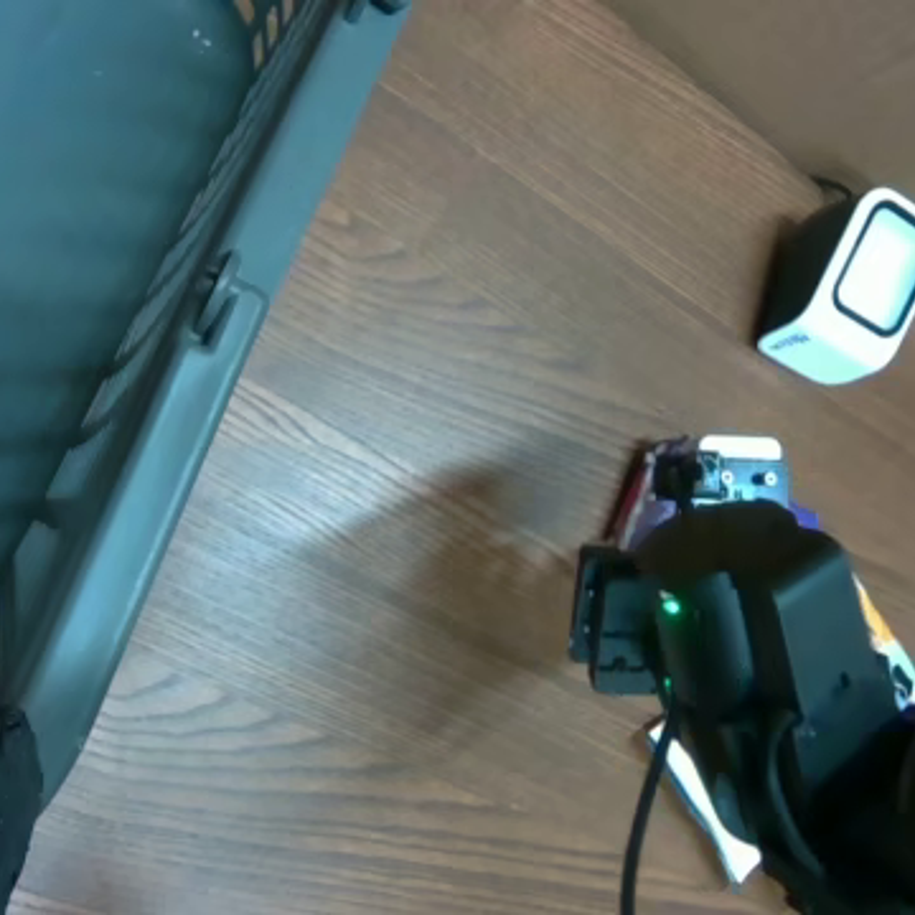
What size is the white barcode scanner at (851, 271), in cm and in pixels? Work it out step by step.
Physical size ≈ 14.2 cm
Edges: (802, 375), (892, 189)
Size in pixels = sqrt((892 - 802)^2 + (375 - 189)^2) = 207 px
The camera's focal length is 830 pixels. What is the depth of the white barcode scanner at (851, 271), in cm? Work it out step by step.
Depth = focal length * physical size / size in pixels = 830 * 14.2 / 207 = 56.9 cm
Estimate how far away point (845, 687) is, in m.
0.27
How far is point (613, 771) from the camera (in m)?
0.55
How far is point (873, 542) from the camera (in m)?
0.67
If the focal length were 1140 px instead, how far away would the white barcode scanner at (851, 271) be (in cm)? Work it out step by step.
Depth = focal length * physical size / size in pixels = 1140 * 14.2 / 207 = 78.2 cm
